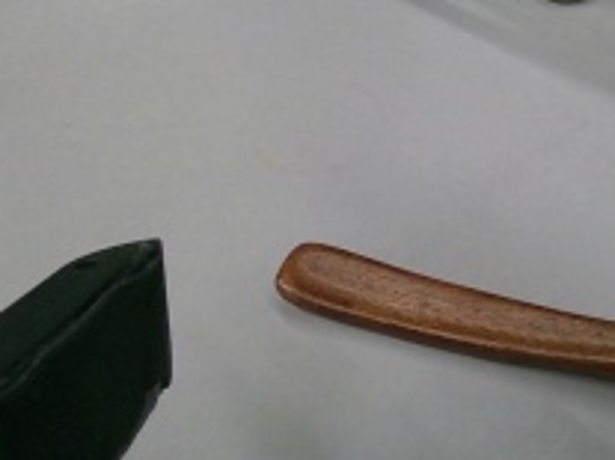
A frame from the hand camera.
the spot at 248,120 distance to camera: 19.9 cm
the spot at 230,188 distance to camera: 18.2 cm
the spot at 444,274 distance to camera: 14.9 cm
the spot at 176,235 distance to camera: 17.5 cm
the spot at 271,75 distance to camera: 21.1 cm
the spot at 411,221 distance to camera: 16.1 cm
